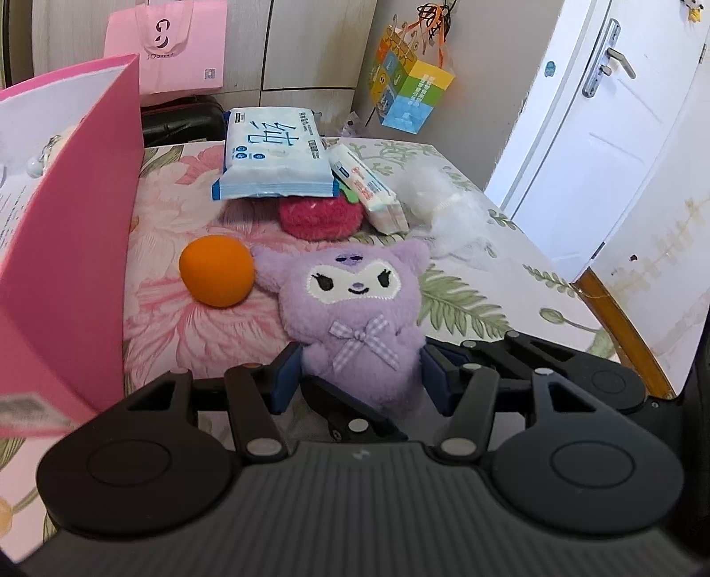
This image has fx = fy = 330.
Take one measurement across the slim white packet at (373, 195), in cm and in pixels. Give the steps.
Real span ≈ 9.0 cm
Edges: (336, 144), (401, 234)
Span in the image = √((401 − 336)² + (234 − 144)²) = 111 px
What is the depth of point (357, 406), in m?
0.119
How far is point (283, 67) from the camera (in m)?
0.857
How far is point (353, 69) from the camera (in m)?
0.978
